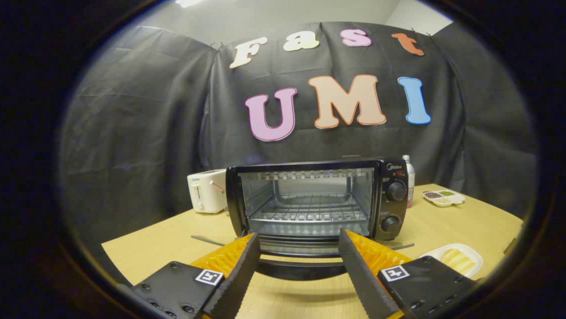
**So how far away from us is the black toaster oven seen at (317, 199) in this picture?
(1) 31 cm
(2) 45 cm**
(2)

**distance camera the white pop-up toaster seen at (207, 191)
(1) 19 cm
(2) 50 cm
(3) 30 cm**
(2)

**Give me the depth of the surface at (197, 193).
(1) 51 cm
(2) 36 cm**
(1)

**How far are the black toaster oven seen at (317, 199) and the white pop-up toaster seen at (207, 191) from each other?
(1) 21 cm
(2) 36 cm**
(2)

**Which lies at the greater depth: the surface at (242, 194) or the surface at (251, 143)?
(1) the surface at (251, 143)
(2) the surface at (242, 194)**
(1)

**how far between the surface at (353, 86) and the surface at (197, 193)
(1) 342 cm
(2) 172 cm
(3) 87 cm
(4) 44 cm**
(3)

